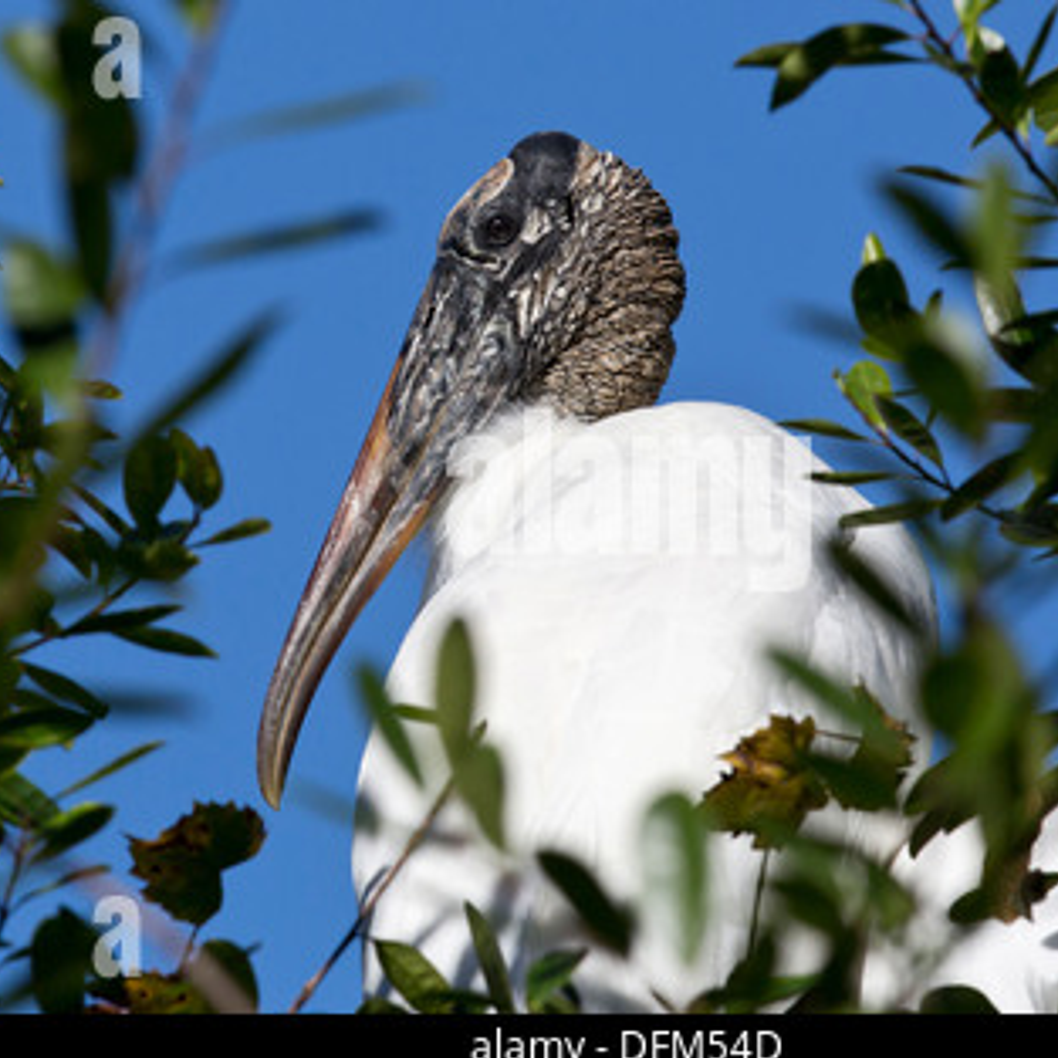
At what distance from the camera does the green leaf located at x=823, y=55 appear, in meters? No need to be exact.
Approximately 1.11 meters.
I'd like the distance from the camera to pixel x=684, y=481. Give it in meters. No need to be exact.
Approximately 1.59 meters.
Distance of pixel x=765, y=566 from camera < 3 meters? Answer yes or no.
Yes.
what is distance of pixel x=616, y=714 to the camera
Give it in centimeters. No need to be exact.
Approximately 143 centimeters.
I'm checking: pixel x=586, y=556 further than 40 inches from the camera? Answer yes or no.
Yes.
